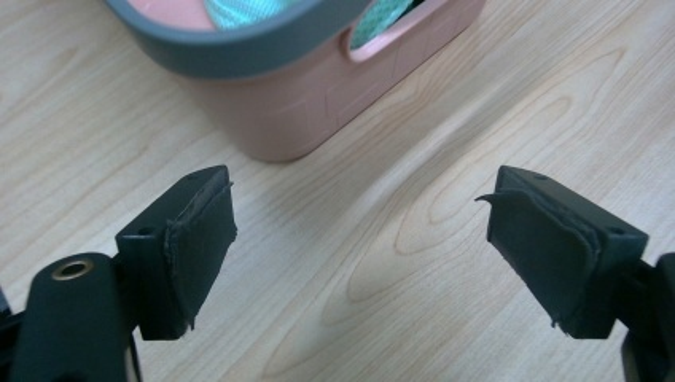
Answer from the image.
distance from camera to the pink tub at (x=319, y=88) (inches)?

It's 5.3 inches away.

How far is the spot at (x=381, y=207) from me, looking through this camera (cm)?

Depth: 16.6 centimetres.

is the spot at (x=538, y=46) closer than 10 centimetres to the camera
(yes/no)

no

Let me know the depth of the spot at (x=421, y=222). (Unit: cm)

Looks like 16.2 centimetres.

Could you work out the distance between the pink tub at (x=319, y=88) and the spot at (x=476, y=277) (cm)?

roughly 10.5 centimetres

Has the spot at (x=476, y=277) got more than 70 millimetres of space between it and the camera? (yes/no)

yes

